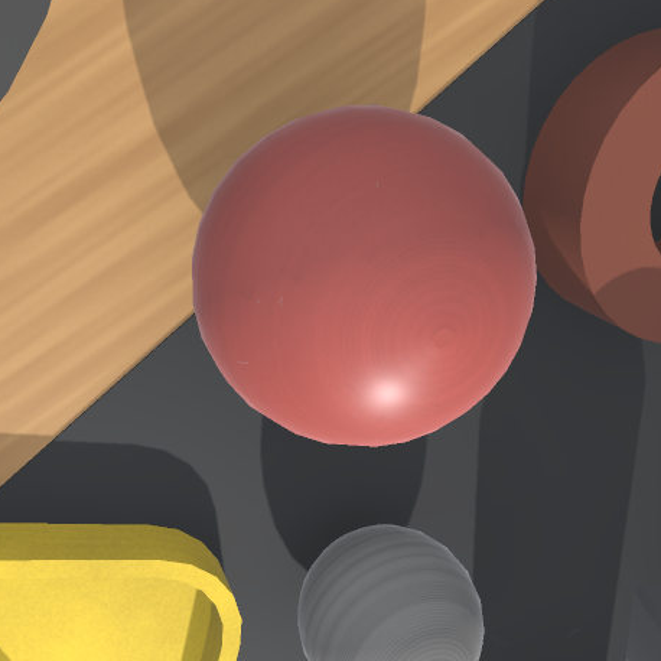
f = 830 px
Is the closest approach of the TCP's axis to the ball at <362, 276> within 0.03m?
No.
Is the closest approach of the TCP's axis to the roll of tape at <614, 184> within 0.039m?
No.
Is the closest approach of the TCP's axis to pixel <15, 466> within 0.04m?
No.
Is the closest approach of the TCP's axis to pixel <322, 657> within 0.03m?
No.
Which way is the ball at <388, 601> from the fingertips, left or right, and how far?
Right: 2.5cm.
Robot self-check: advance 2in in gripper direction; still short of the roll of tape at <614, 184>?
Yes.
